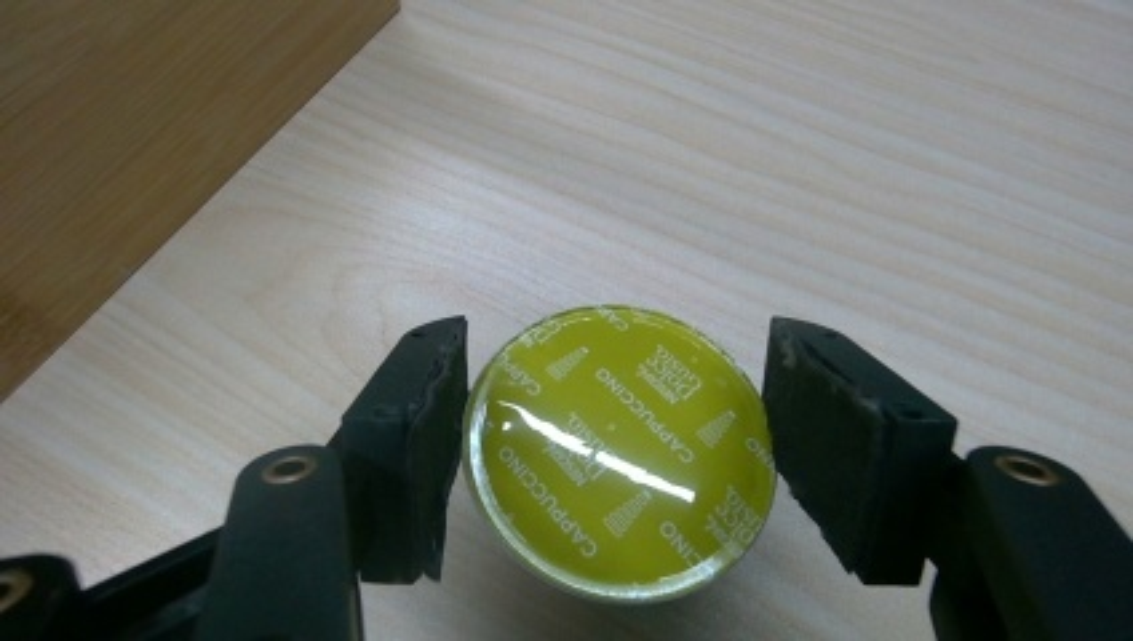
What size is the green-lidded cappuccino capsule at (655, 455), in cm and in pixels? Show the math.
True size ≈ 4.4 cm
Edges: (466, 455), (770, 455)
Size in the image = 770 - 466 = 304 px
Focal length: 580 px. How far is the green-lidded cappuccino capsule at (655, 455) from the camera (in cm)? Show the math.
Distance from the camera = focal length × true size / size in the image = 580 × 4.4 / 304 = 8.4 cm
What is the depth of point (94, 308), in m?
0.14
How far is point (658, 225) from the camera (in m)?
0.16
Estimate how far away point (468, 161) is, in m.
0.17
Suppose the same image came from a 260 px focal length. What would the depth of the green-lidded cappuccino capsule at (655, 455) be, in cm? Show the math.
Distance from the camera = focal length × true size / size in the image = 260 × 4.4 / 304 = 3.8 cm
